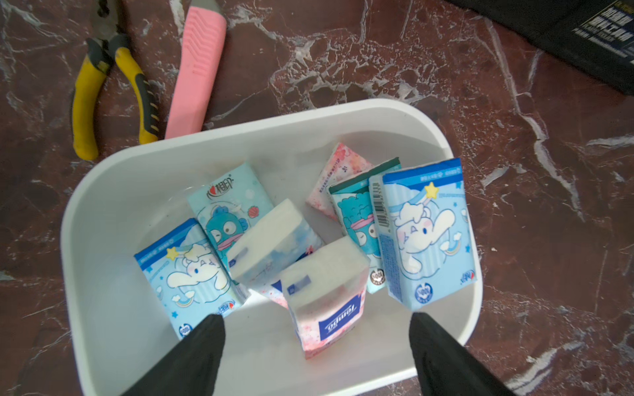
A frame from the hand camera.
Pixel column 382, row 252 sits 14.4 centimetres from the camera.
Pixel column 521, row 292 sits 21.2 centimetres from the camera.
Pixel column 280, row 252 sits 13.3 centimetres from the camera.
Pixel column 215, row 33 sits 19.3 centimetres from the camera.
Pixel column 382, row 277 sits 15.1 centimetres from the camera.
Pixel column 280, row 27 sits 21.2 centimetres from the camera.
